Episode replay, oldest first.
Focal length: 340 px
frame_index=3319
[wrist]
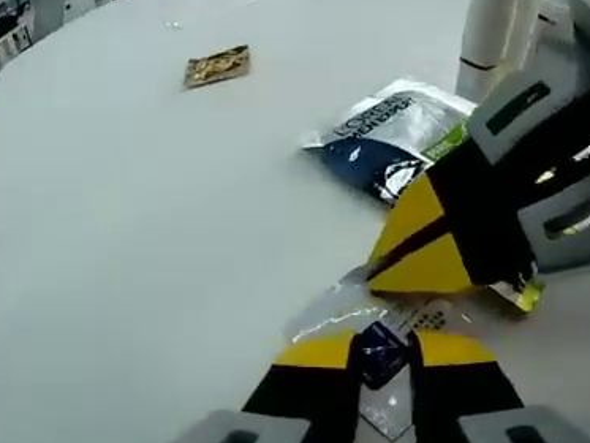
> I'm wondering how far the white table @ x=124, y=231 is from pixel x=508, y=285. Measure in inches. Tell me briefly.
Around 8.0 inches, point to point.
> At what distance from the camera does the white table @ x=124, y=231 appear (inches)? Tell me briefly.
7.1 inches, roughly.
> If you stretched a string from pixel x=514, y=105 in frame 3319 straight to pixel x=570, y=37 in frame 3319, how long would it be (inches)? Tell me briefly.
Around 1.4 inches, point to point.
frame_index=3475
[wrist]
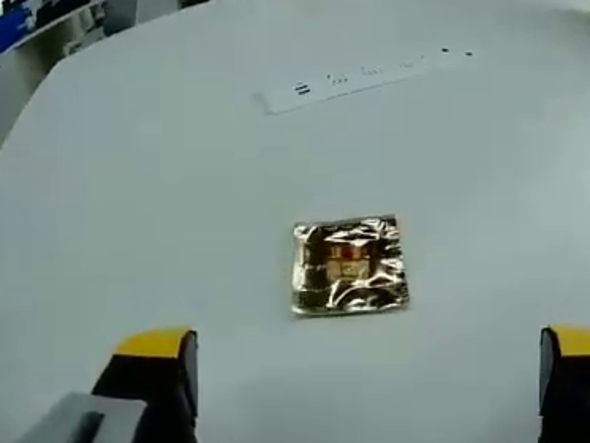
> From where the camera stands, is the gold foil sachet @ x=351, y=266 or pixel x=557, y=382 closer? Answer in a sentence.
That would be pixel x=557, y=382.
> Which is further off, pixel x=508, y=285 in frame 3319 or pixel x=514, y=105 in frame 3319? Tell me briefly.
Looks like pixel x=508, y=285 in frame 3319.
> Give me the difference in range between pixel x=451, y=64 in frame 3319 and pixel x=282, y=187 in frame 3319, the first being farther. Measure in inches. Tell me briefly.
Approximately 2.6 inches.
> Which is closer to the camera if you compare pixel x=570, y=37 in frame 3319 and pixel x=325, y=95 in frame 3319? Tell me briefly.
Closer: pixel x=570, y=37 in frame 3319
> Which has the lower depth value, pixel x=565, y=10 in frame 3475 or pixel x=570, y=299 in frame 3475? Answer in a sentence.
The nearer one is pixel x=570, y=299 in frame 3475.
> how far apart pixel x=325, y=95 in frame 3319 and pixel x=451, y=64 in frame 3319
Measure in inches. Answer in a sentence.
I'd say 5.0 inches.
